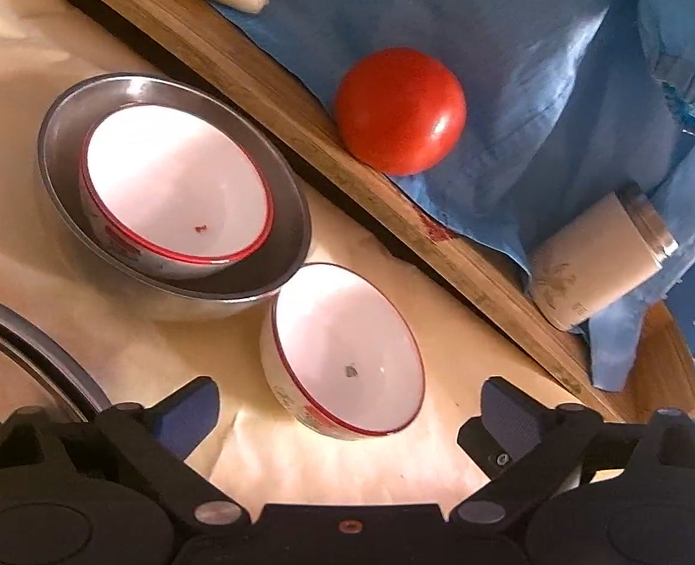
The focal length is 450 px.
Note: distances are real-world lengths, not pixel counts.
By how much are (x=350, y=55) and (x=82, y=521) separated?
0.908 feet

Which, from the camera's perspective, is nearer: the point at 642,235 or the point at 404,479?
the point at 404,479

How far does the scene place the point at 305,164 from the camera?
0.871 ft

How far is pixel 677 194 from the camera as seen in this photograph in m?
0.265

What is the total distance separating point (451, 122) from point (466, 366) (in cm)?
16.1

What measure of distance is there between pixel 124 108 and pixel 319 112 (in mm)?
110

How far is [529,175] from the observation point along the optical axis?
30.1cm

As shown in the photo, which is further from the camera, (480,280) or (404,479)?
(480,280)

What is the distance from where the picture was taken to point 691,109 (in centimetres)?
16.6

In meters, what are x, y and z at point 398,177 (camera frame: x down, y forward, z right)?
(-0.061, 0.256, 0.030)

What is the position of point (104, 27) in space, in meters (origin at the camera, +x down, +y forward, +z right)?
(-0.168, 0.233, -0.161)

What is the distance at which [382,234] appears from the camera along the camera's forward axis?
0.297 metres

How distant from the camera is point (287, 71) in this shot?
0.817 ft

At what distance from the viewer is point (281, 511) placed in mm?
62

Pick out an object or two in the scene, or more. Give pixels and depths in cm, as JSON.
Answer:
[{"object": "loose bowl", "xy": [345, 354], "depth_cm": 24.3}]

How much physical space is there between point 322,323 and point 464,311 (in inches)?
4.31

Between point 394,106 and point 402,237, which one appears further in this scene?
point 402,237

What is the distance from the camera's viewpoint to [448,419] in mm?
277
